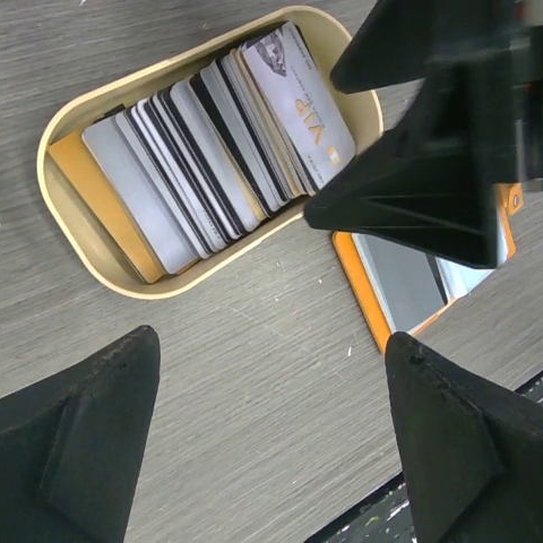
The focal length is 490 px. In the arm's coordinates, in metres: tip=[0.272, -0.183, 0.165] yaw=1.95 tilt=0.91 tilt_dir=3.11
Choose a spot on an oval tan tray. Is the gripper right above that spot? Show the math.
Oval tan tray: at (326, 34)
Going straight down, the gripper lands at: (176, 299)
Error right in the image ≈ 0.090 m
Error up in the image ≈ 0.146 m
Image right, in the arm's axes = (cos(yaw), sin(yaw)) = (cos(1.95), sin(1.95)) = (-0.370, 0.929)
Image up, in the arm's axes = (-sin(yaw), cos(yaw)) = (-0.929, -0.370)
Move = error right × image right + error up × image up = 0.090 × (-0.370, 0.929) + 0.146 × (-0.929, -0.370) = (-0.169, 0.030) m
New position = tip + move = (0.272, -0.183) + (-0.169, 0.030) = (0.103, -0.153) m
Distance to move = √((-0.169)² + 0.030²) = 0.172 m
Lined up (within 0.02 m)? 0.172 ≥ 0.02, so no
